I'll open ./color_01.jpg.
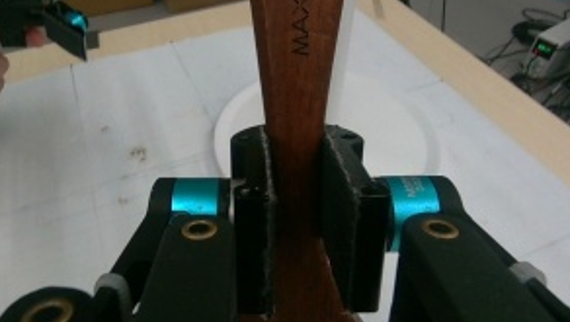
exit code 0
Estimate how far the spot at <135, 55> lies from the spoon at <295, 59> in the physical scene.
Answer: Approx. 0.459 metres.
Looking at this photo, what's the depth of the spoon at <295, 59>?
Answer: Approx. 0.090 metres.
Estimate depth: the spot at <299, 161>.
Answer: Approx. 0.098 metres.
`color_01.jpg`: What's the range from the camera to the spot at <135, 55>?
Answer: Approx. 0.496 metres.
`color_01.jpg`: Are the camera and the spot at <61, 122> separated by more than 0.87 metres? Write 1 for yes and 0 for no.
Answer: 0
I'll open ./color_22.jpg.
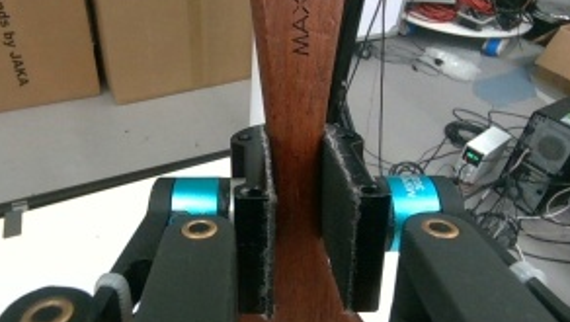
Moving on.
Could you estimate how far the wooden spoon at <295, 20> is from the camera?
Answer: Approx. 0.088 metres.
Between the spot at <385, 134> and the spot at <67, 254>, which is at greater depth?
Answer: The spot at <385, 134>.
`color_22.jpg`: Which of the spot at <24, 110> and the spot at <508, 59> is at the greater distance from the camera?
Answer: The spot at <508, 59>.
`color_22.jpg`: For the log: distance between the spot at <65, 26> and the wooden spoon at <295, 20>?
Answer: Approx. 1.799 metres.
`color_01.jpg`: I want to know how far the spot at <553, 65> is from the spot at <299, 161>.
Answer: Approx. 1.665 metres.
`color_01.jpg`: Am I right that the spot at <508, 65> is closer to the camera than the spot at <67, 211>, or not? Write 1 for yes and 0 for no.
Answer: 0
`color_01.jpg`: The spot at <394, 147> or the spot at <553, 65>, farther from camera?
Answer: The spot at <553, 65>.
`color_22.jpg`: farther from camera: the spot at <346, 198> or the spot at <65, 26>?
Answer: The spot at <65, 26>.
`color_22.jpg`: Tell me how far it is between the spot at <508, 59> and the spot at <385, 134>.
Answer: Approx. 1.162 metres.
